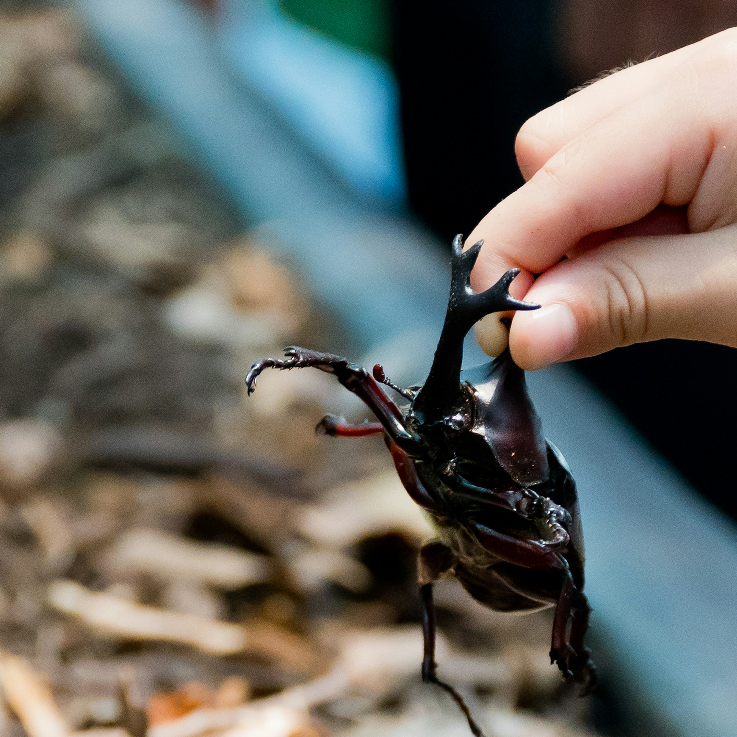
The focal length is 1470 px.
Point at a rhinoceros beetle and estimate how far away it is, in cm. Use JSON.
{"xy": [478, 476], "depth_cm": 23.5}
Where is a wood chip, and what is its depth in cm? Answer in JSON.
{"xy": [143, 621], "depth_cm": 37.0}
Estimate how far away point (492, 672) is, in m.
0.350
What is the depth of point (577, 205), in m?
0.239
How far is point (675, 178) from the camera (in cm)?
24.1
